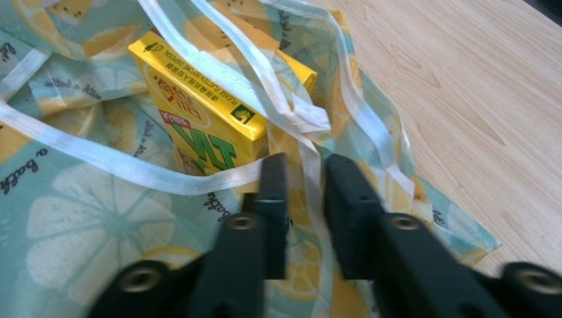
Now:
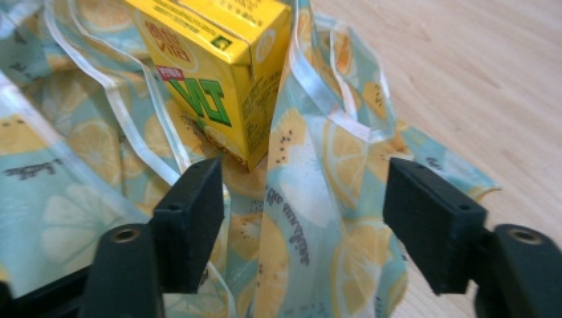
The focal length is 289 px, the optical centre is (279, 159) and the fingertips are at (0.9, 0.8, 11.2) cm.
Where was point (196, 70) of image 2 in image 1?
[207, 127]
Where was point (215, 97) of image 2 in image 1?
[225, 153]
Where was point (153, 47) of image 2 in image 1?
[158, 94]
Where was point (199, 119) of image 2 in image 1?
[200, 161]
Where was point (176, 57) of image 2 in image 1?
[185, 111]
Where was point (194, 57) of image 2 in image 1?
[207, 118]
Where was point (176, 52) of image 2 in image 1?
[187, 108]
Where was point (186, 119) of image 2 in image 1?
[183, 155]
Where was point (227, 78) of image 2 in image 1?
[245, 148]
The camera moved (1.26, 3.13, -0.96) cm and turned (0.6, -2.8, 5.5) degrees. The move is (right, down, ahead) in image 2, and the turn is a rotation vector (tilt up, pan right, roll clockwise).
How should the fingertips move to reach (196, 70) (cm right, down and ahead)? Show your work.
In image 1: (207, 127)
Lens distortion: small
Corrected for the turn = (207, 127) rotated by (-0.6, 2.8, -5.5) degrees = (219, 137)
Disparity in y = 137 - 70 = 67 px
Pixels from centre = 137 - 159 = -22 px
Depth = (focal length * move down - pixels from centre * move ahead) / disparity = (289 * 3.13 - (-22) * (-0.96)) / 67 = (904.57 - 21.12) / 67 = 883.45 / 67 = 13.2 cm
Right of the camera = (x - centre x) * depth / focal length = (196 - 279) * 13.2 / 289 = -3.8 cm
Down from the camera = (y - centre y) * depth / focal length = (70 - 159) * 13.2 / 289 = -4.1 cm
Offset = (right, down, depth) - fingertips = (-3.8, -4.1, 13.2) - (0.9, 0.8, 11.2) = (-4.7, -4.9, 2.0) cm
Between the fingers? no
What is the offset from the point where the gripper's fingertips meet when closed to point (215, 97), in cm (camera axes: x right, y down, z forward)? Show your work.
In image 1: (225, 153)
Lens distortion: small
Corrected for the turn = (225, 153) rotated by (-0.6, 2.8, -5.5) degrees = (239, 161)
Disparity in y = 161 - 97 = 64 px
Pixels from centre = 161 - 159 = 2 px
Depth = (focal length * move down - pixels from centre * move ahead) / disparity = (289 * 3.13 - 2 * (-0.96)) / 64 = (904.57 - (-1.92)) / 64 = 906.49 / 64 = 14.2 cm
Right of the camera = (x - centre x) * depth / focal length = (215 - 279) * 14.2 / 289 = -3.1 cm
Down from the camera = (y - centre y) * depth / focal length = (97 - 159) * 14.2 / 289 = -3.0 cm
Offset = (right, down, depth) - fingertips = (-3.1, -3.0, 14.2) - (0.9, 0.8, 11.2) = (-4.0, -3.8, 3.0) cm
Between the fingers? no
